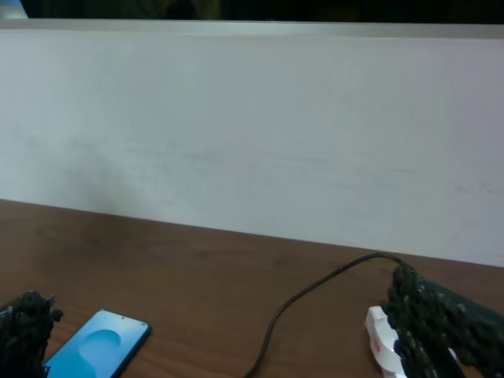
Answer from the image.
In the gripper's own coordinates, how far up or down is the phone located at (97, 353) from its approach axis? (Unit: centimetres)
23.2 down
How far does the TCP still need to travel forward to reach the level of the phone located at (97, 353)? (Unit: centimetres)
17.6
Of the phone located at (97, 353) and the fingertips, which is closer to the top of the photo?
the fingertips
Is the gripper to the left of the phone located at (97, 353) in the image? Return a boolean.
false
